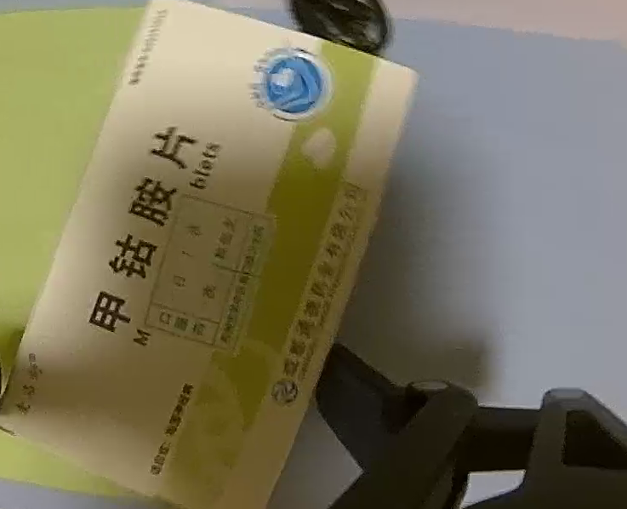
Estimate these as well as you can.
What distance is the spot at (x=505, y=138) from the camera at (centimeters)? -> 18.0cm.
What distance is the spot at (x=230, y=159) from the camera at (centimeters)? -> 12.7cm.
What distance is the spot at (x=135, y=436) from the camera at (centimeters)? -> 12.3cm.
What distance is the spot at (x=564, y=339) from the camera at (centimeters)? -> 17.8cm.
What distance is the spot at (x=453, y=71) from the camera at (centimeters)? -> 18.1cm.
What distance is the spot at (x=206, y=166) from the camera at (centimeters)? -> 12.7cm.
